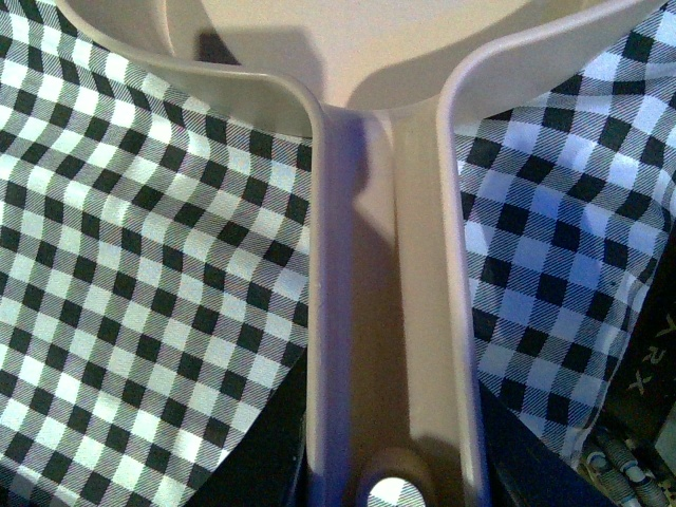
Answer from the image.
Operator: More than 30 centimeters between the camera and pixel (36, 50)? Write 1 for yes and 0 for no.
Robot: 0
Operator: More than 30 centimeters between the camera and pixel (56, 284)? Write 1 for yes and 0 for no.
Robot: 0
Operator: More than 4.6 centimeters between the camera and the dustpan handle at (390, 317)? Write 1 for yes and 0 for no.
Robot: 1
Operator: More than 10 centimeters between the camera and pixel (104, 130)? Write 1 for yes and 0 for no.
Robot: 1
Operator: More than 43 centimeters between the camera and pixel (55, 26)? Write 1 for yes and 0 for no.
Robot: 0
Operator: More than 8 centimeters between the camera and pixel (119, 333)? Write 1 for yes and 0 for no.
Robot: 1
